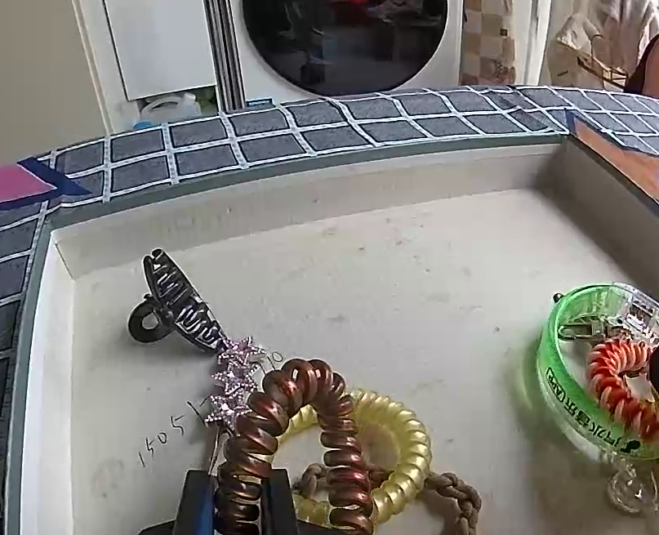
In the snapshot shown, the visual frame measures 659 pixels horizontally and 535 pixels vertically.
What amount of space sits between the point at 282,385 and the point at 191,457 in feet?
0.196

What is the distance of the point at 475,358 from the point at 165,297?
4.66 inches

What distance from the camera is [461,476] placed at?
14.8cm

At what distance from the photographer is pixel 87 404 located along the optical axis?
0.548 feet

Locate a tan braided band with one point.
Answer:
(447,533)

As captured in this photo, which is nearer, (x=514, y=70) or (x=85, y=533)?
(x=85, y=533)

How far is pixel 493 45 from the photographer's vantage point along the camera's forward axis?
1293 millimetres

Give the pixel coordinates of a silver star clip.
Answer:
[234, 382]

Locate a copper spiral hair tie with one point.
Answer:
(283,419)

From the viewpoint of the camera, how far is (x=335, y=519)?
0.111m

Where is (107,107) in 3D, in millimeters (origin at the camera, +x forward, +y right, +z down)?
(896, -419, -333)

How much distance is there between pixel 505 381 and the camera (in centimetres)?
17.8

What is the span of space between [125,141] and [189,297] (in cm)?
20.9

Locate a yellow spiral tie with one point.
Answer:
(405, 440)

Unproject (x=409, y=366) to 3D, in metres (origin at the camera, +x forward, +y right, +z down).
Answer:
(0.183, 0.030, 0.036)

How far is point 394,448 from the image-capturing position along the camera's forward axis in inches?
5.74

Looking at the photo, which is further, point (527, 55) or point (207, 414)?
point (527, 55)

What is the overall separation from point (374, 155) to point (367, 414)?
0.457ft

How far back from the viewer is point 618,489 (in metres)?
0.141

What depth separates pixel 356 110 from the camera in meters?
0.368

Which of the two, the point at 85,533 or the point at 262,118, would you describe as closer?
the point at 85,533
